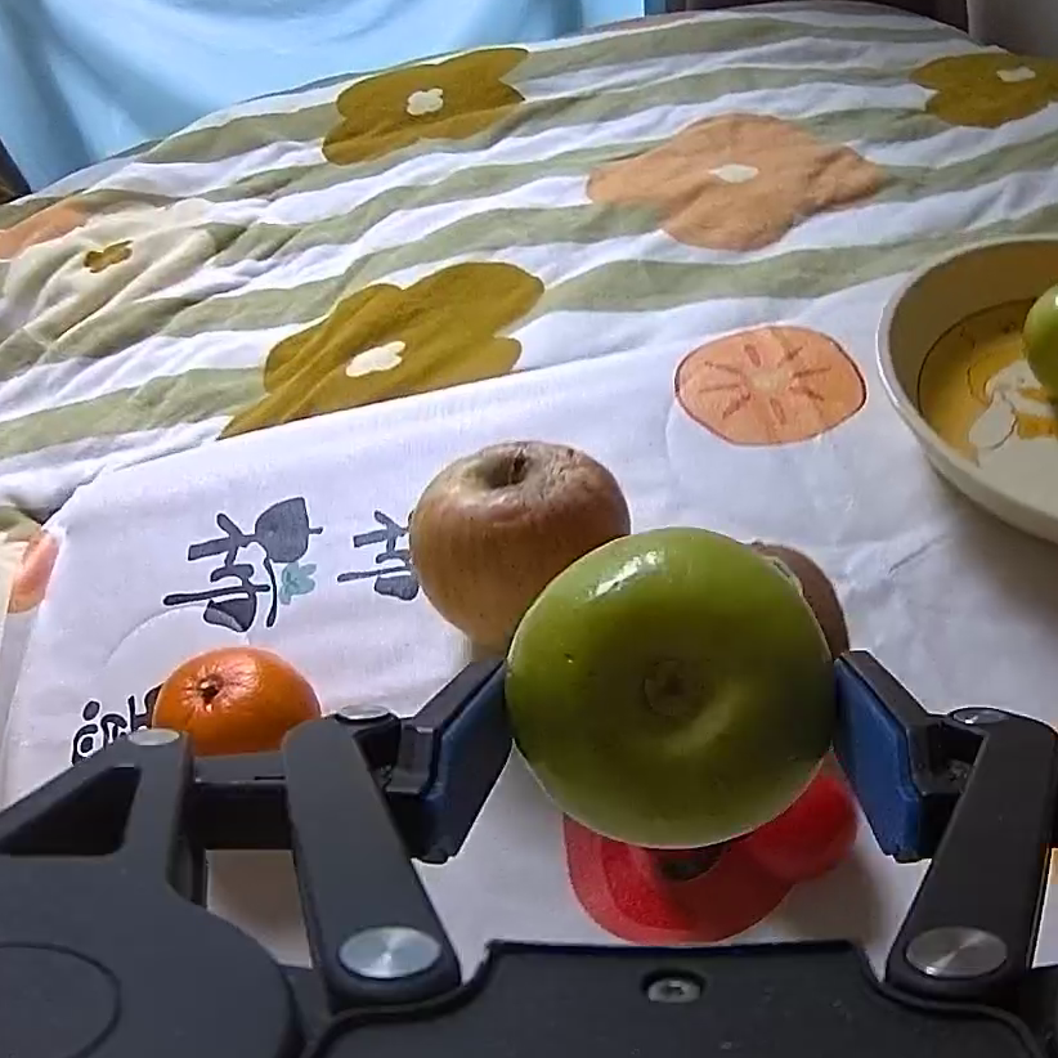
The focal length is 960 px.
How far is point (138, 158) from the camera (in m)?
1.130
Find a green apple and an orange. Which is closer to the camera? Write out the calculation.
Green apple: at (672, 672), depth ≈ 12.9 cm
Orange: at (236, 702), depth ≈ 26.8 cm
Depths: 12.9 < 26.8
Closer to the camera: green apple
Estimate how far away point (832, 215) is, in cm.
88.8
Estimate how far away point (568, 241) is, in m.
0.871
